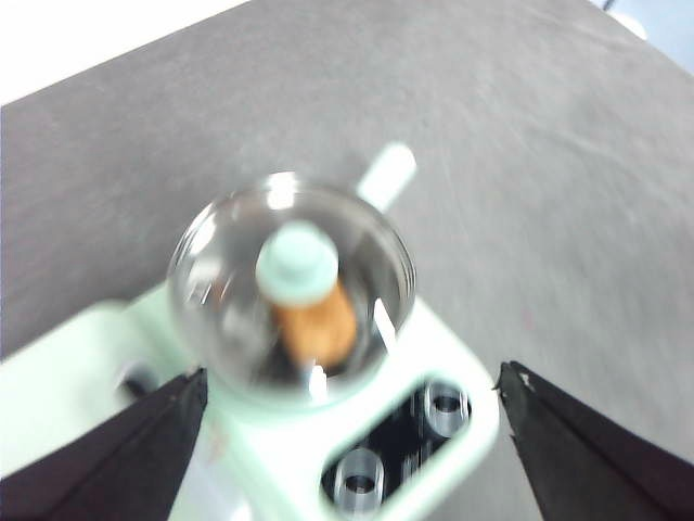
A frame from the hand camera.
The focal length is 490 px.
Input: Along the viewing direction, how far away is the point at (566, 366), in cm? Number only.
Output: 46.1
Input: Please tell me whether the lid at (291, 284) or the point at (298, 152) is farther from the camera.
Output: point at (298, 152)
Input: From the camera, how far is the point at (228, 496), in cm? Number only.
Output: 30.5
